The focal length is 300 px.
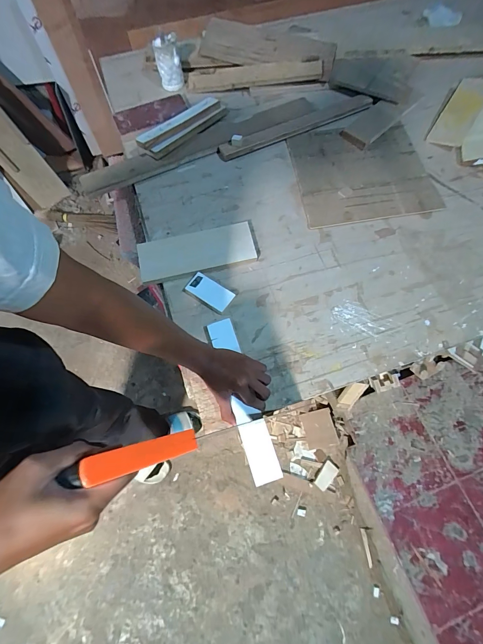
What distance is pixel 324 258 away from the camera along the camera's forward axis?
659 millimetres

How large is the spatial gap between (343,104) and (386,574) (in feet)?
4.517

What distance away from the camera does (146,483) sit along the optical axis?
111.2 cm

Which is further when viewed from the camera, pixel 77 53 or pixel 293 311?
pixel 77 53

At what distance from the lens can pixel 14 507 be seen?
0.740ft

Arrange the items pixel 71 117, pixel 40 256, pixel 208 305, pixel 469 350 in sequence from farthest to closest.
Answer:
pixel 71 117
pixel 469 350
pixel 208 305
pixel 40 256

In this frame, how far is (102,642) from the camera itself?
0.939 m

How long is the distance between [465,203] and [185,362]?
73.8 centimetres

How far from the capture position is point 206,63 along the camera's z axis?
0.831 metres

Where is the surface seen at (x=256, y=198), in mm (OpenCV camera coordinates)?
(34, -288, 710)

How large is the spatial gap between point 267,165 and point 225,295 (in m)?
0.367

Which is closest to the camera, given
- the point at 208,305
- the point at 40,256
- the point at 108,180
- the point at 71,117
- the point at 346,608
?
the point at 40,256

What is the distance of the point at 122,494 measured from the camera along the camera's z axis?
1.091 metres

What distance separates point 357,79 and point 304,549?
144.5 centimetres

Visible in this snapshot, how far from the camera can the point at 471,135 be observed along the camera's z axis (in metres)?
0.748

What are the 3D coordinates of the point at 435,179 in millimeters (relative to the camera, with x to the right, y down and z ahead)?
(468, -344, 732)

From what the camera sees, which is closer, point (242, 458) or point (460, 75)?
point (460, 75)

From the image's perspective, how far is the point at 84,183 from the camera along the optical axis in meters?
0.719

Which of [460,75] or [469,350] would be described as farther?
[469,350]

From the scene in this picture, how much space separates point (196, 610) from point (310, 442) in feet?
2.122

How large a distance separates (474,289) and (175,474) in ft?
3.581

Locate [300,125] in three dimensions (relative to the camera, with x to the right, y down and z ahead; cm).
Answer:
(15.0, -49.9, 76.8)

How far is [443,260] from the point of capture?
64.8 centimetres
